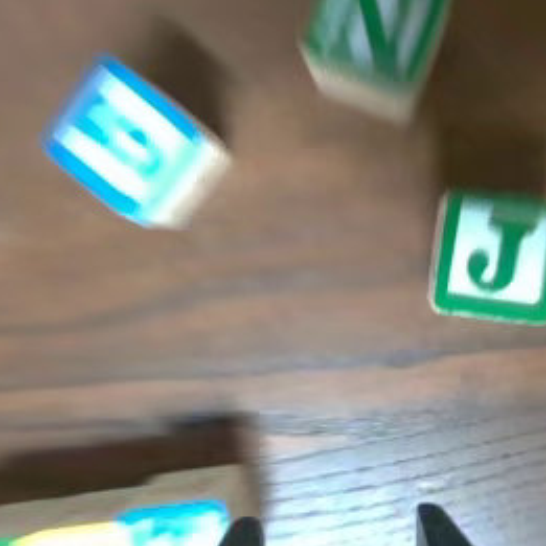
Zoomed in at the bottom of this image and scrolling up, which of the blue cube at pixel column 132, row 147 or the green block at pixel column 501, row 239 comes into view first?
The green block.
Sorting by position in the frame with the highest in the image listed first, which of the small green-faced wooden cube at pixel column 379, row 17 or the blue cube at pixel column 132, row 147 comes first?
The small green-faced wooden cube.
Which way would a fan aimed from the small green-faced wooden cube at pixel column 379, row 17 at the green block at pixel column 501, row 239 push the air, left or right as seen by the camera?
Right.
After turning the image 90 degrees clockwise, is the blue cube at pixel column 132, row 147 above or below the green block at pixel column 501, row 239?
Above.
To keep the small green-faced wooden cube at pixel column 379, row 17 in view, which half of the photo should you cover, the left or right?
Left.
